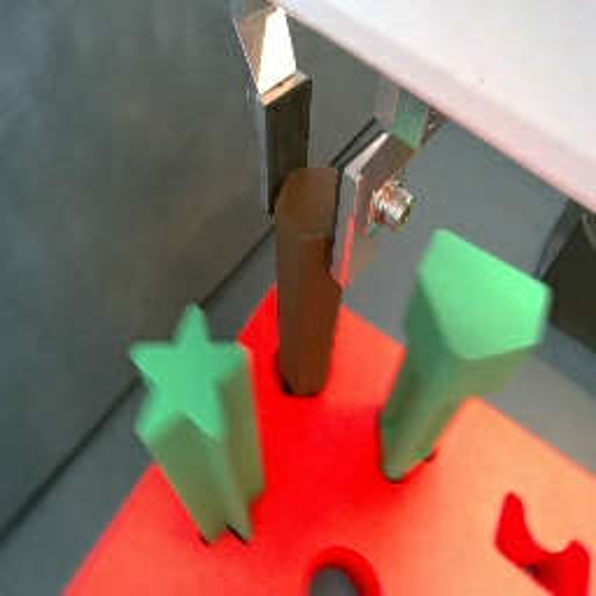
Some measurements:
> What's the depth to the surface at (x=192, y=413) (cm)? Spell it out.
Ten centimetres
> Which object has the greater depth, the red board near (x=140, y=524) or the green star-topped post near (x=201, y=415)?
The red board
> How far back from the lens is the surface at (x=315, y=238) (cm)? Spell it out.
Fourteen centimetres
